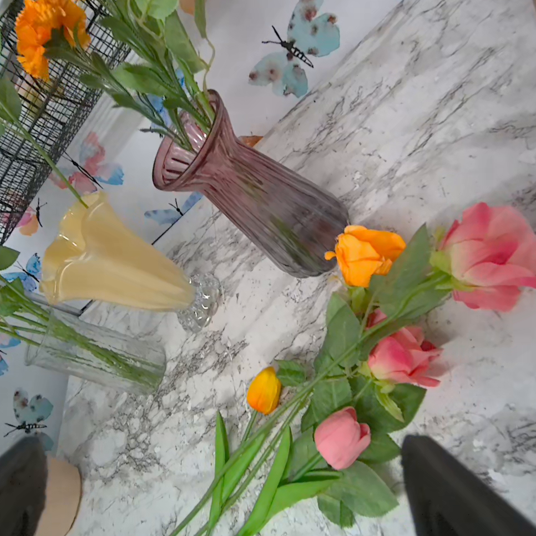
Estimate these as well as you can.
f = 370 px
Seen from the wrist camera, if the gripper carried a box over to the pink tulip at x=342, y=437, which way would the gripper move, left or right? Format: JSON
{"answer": "right"}
When shrinking the frame from the right edge only, which survives the crop longest, the pink tulip at x=342, y=437 or the yellow vase at x=110, y=264? Format: JSON
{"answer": "the yellow vase"}
Suppose the orange tulip at x=264, y=388 was accidentally set down in the yellow vase at x=110, y=264's spot. To return it, should it go right or left in this view? Format: JSON
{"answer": "right"}
